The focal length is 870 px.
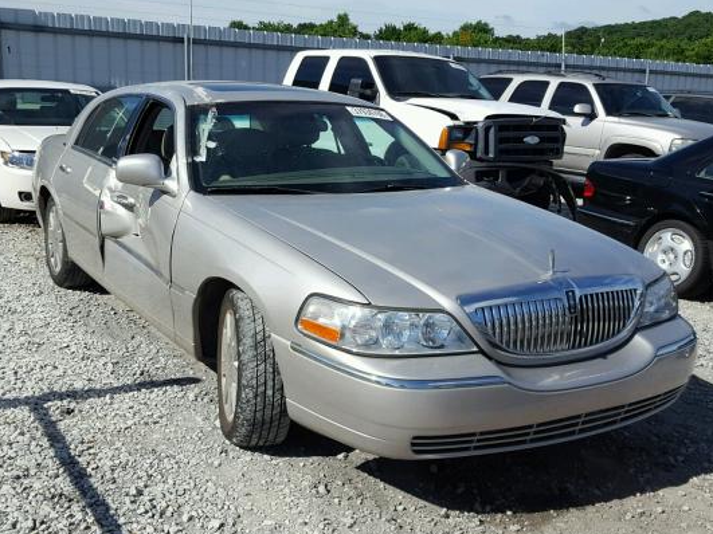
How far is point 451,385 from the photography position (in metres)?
3.16

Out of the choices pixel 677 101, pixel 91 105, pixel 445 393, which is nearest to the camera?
pixel 445 393

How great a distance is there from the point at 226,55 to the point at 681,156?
43.4ft

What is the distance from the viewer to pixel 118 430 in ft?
13.5

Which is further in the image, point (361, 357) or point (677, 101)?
point (677, 101)

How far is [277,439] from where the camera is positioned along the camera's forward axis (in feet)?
12.5

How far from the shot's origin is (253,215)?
4023mm

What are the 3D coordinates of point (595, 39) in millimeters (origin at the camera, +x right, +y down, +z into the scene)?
(18645, -17756, 67587)

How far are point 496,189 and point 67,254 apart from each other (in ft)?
14.8

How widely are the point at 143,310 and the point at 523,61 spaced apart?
19863 mm

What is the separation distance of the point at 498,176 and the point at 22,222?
5050 millimetres

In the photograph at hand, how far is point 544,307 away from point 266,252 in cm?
116

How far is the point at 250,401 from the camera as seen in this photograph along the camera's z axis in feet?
12.0

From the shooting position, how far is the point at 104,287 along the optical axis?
5875 millimetres

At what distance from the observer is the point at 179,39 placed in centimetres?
1797

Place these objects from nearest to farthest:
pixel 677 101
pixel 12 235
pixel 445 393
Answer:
pixel 445 393 < pixel 12 235 < pixel 677 101

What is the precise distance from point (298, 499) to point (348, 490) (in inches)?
8.7

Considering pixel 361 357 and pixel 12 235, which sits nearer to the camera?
pixel 361 357

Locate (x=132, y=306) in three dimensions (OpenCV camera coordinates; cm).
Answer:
(-128, 22, 501)

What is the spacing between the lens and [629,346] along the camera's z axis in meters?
3.62

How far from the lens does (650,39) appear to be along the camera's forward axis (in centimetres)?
6558

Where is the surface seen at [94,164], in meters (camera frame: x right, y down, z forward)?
(-1.66, -0.65, 5.58)

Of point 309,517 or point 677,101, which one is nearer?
point 309,517
